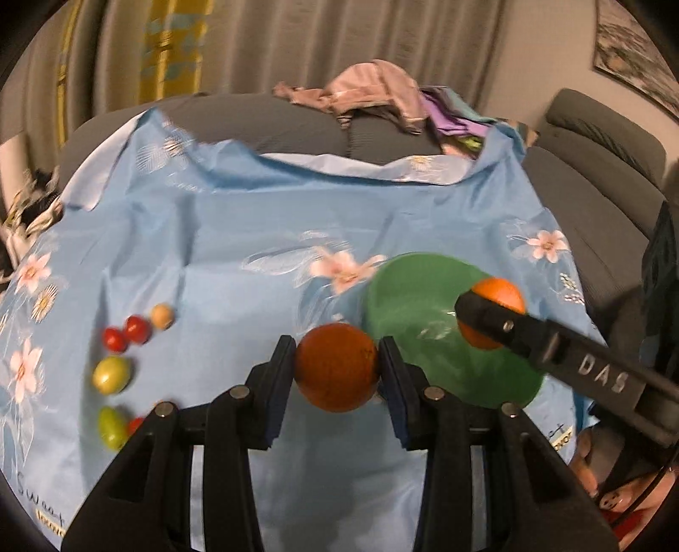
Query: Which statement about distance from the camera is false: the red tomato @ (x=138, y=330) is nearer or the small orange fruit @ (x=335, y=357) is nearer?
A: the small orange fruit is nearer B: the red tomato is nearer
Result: B
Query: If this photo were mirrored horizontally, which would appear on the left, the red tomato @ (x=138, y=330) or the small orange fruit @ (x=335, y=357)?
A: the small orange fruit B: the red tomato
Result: A
